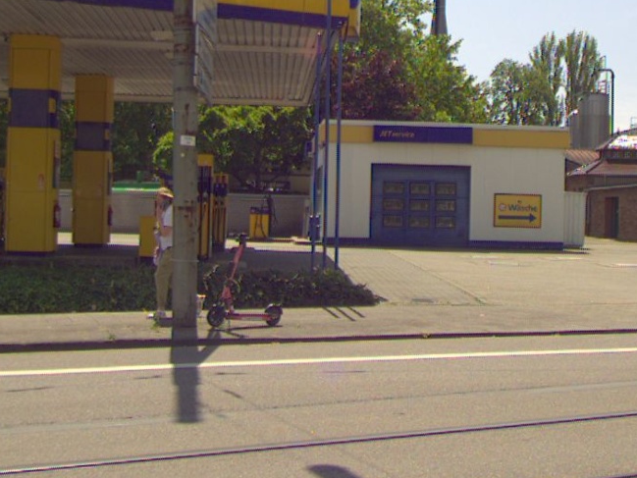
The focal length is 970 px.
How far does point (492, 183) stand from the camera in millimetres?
36503

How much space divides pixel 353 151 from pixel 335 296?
69.6ft

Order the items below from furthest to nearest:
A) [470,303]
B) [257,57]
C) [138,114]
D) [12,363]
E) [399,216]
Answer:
[138,114]
[399,216]
[257,57]
[470,303]
[12,363]

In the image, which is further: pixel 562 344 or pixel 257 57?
pixel 257 57

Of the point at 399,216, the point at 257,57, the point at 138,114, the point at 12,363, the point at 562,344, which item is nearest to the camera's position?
the point at 12,363

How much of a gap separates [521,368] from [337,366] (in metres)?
1.73

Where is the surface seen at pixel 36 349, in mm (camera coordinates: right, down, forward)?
(-2998, 1129, 10325)

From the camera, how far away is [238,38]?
2078 cm

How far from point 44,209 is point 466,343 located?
12.0 m

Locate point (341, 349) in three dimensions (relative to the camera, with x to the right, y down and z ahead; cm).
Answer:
(24, 115, 1048)

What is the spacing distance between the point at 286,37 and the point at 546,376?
13.0m

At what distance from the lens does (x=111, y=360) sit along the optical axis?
943cm

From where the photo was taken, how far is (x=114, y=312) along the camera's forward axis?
12.8 m

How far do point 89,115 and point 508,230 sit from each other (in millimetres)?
16932

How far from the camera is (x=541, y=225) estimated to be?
36659mm

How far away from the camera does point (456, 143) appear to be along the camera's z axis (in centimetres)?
3637

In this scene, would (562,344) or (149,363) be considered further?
(562,344)

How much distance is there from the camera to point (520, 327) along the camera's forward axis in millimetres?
13322

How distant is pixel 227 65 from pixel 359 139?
35.3 ft

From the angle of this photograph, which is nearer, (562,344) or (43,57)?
(562,344)

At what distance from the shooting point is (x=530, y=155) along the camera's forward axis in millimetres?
36540

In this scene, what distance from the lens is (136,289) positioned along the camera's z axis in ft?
46.7

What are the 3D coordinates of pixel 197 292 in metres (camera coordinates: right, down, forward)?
(-1.67, 0.72, 13.50)
